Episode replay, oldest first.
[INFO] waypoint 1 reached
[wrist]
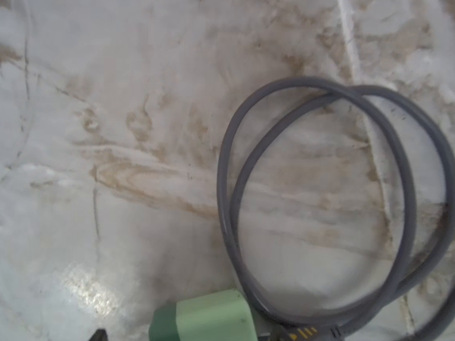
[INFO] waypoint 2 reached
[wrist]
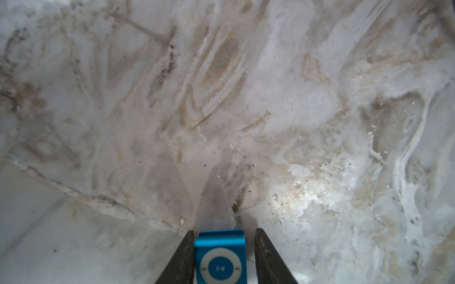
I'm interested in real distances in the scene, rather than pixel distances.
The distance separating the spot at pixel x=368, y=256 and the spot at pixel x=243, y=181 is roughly 87 mm.
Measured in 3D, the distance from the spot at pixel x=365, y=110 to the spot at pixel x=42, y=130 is 175 mm.
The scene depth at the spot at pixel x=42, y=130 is 87 mm.
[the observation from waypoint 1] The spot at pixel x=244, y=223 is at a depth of 136 mm.
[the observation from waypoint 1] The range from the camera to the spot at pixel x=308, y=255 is 140 mm.
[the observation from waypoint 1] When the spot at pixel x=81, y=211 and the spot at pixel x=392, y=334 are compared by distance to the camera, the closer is the spot at pixel x=81, y=211.
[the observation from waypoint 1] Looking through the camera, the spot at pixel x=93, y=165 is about 124 mm away.
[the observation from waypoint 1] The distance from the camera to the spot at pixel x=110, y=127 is 127 mm.
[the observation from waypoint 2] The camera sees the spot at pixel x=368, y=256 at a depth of 95 mm.
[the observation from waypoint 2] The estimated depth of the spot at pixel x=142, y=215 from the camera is 92 mm.
